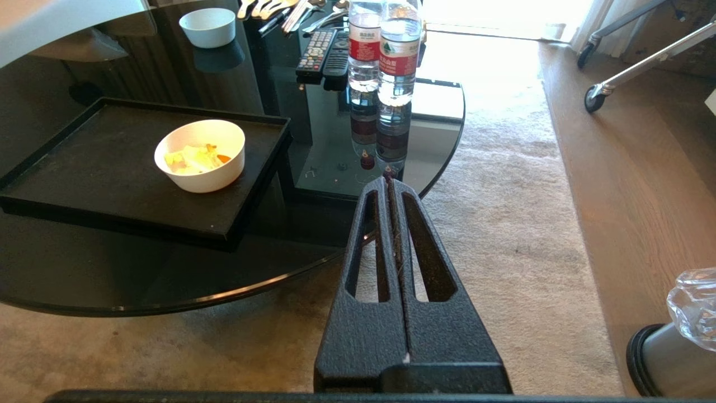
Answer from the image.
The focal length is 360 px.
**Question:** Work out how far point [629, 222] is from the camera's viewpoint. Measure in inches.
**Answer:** Along the camera's viewing axis, point [629, 222] is 40.0 inches out.

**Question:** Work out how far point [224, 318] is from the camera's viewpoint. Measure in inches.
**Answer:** Along the camera's viewing axis, point [224, 318] is 32.6 inches out.

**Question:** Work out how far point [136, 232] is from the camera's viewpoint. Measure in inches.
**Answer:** Along the camera's viewing axis, point [136, 232] is 17.7 inches out.

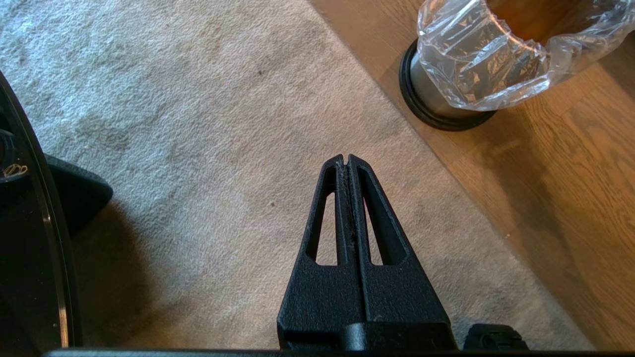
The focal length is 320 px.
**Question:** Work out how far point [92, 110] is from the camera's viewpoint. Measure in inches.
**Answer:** Along the camera's viewing axis, point [92, 110] is 27.0 inches out.

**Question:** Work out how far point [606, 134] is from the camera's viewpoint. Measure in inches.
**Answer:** Along the camera's viewing axis, point [606, 134] is 27.8 inches out.

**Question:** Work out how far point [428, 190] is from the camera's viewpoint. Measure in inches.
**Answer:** Along the camera's viewing axis, point [428, 190] is 26.9 inches out.

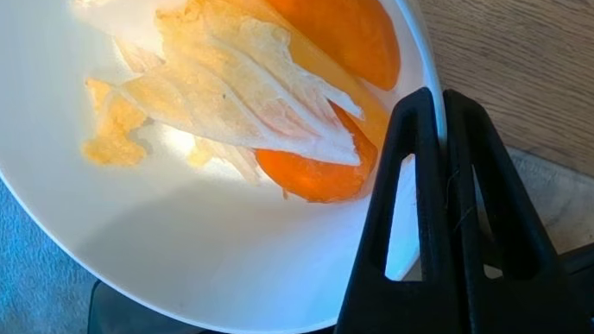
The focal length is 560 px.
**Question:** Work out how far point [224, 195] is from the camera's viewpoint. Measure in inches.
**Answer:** Along the camera's viewing axis, point [224, 195] is 7.1 inches out.

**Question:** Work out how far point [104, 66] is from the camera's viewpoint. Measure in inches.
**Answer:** Along the camera's viewing axis, point [104, 66] is 6.6 inches out.

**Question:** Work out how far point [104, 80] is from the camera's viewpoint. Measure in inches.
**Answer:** Along the camera's viewing axis, point [104, 80] is 6.6 inches out.

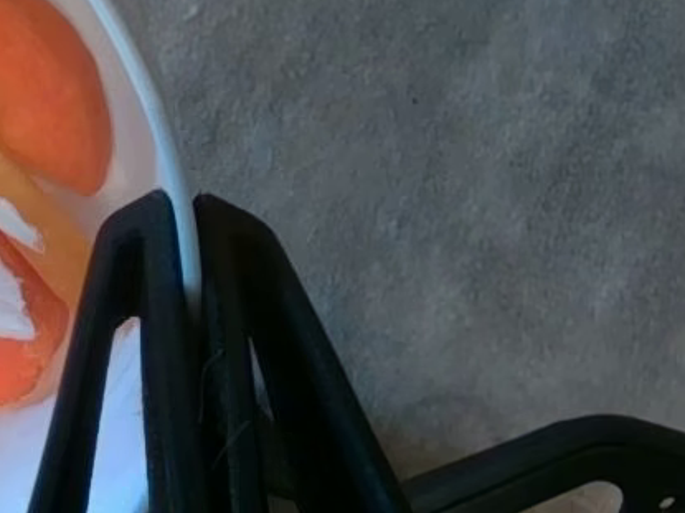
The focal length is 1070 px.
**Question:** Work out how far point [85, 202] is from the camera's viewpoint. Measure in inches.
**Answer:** Along the camera's viewing axis, point [85, 202] is 5.6 inches out.

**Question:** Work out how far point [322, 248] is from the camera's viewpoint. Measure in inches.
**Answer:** Along the camera's viewing axis, point [322, 248] is 30.6 inches out.

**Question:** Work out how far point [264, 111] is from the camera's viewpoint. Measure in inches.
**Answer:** Along the camera's viewing axis, point [264, 111] is 29.4 inches out.

